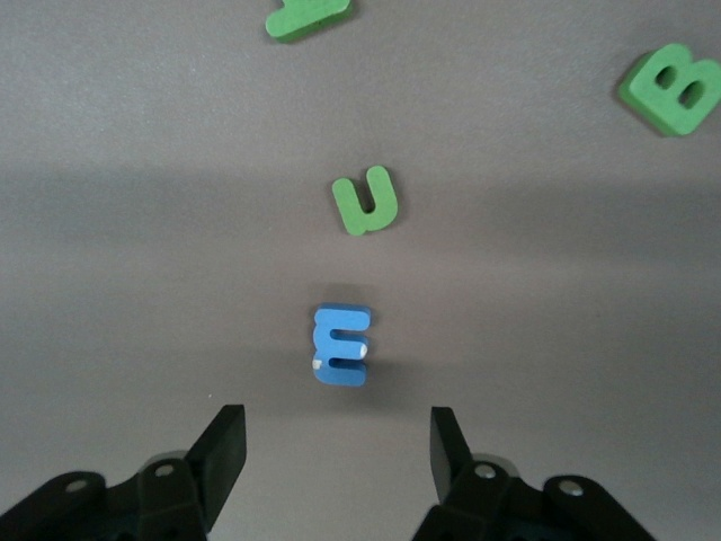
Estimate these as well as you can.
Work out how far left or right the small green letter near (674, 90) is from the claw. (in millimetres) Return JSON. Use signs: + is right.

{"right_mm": 122}

